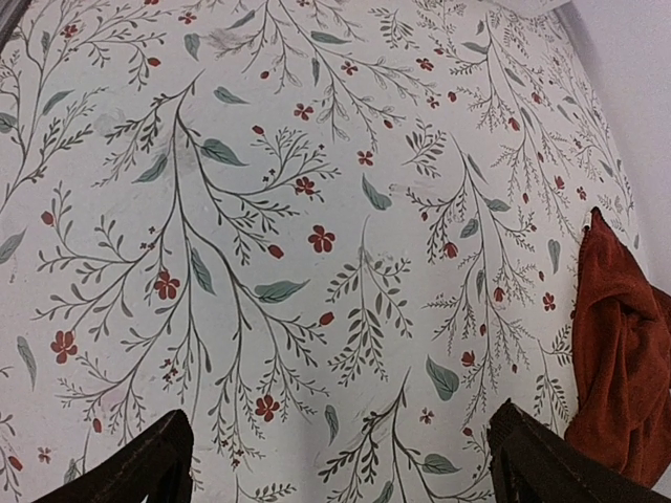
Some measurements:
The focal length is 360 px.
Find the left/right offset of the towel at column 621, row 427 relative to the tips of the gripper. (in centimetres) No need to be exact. right by 24
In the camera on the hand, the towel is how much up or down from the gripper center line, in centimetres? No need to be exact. down by 14
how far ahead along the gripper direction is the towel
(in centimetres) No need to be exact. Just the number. 6
